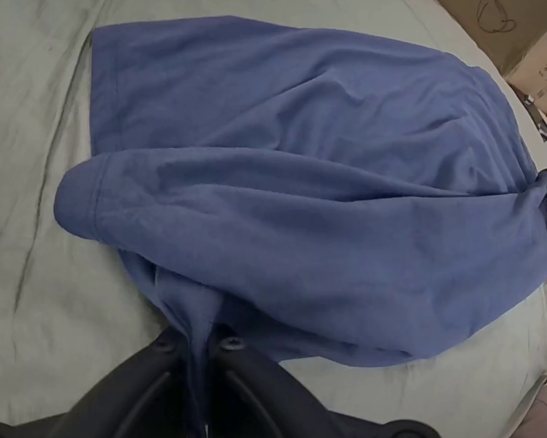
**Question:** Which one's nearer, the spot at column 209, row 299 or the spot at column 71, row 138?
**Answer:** spot at column 209, row 299

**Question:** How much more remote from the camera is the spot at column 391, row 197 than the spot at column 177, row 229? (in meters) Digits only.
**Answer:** 0.065

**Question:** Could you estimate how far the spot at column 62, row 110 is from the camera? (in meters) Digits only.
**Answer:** 0.147

